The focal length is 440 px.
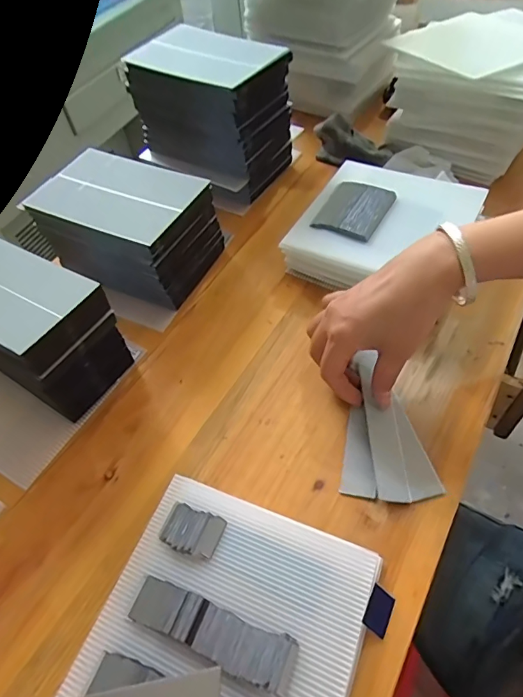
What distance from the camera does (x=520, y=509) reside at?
3.429 ft

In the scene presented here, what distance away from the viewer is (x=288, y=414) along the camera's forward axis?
0.388 metres

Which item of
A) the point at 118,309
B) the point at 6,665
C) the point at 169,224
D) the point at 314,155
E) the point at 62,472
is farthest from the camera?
the point at 314,155

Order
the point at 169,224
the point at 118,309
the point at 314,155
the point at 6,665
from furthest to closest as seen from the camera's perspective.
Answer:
the point at 314,155
the point at 118,309
the point at 169,224
the point at 6,665

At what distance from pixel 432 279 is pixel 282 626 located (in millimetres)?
247

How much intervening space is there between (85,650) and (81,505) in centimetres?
10.3

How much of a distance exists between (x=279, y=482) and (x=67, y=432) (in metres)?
0.193

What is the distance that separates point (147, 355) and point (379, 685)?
0.318 metres

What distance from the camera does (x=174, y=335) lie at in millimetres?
448

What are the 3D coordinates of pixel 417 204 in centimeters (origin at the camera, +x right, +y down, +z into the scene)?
(16.5, -15.2, 47.0)

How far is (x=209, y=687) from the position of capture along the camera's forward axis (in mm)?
225

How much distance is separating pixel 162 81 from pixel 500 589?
0.670 meters

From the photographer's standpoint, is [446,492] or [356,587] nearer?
[356,587]

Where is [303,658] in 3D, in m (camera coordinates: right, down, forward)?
(0.025, 0.188, 0.269)

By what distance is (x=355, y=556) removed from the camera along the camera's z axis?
0.993 feet

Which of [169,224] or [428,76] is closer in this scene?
[169,224]

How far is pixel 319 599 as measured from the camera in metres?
0.290

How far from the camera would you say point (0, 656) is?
294mm

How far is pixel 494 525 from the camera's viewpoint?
54.7cm

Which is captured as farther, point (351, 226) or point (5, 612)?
point (351, 226)

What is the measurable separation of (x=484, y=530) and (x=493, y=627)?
0.106 metres

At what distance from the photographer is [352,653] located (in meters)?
0.273

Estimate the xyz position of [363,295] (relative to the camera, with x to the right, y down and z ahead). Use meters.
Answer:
(0.076, -0.040, 0.330)
